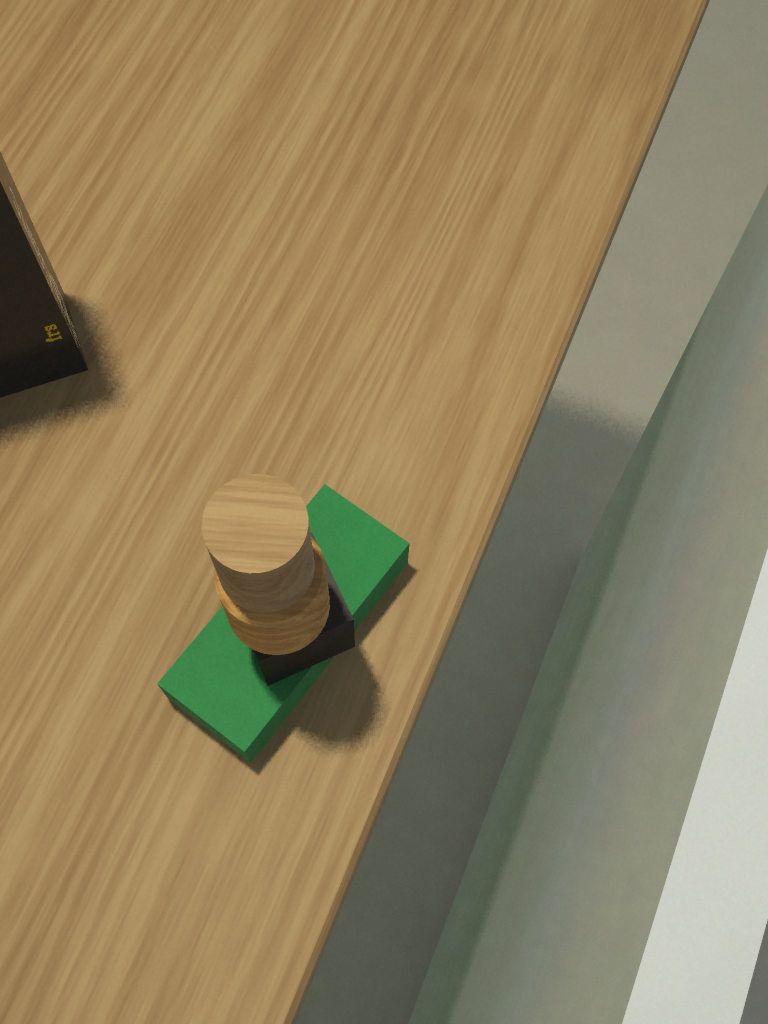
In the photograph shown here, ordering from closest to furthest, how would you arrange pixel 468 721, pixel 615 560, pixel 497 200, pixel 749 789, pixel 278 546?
pixel 749 789
pixel 278 546
pixel 497 200
pixel 615 560
pixel 468 721

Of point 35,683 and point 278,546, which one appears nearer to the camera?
point 278,546

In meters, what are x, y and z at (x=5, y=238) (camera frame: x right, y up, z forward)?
(-0.115, 0.083, 0.347)

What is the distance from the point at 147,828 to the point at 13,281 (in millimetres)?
180

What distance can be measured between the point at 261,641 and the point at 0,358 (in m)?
0.156

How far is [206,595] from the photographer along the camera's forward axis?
395 mm

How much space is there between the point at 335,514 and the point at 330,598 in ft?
0.163

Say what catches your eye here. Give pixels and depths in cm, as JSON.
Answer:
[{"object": "cylinder", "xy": [259, 542], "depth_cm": 28.1}]

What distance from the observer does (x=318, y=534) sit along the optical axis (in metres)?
0.382

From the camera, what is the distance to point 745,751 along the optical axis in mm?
229

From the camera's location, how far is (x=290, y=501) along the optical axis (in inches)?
11.22

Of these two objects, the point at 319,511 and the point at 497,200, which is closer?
the point at 319,511

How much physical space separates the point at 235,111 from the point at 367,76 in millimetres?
58

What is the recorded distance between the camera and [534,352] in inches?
17.02

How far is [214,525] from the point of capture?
282 millimetres

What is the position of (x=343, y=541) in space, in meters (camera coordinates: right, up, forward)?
(-0.014, -0.010, 0.381)

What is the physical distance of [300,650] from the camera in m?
0.344

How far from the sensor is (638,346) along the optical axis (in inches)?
51.01
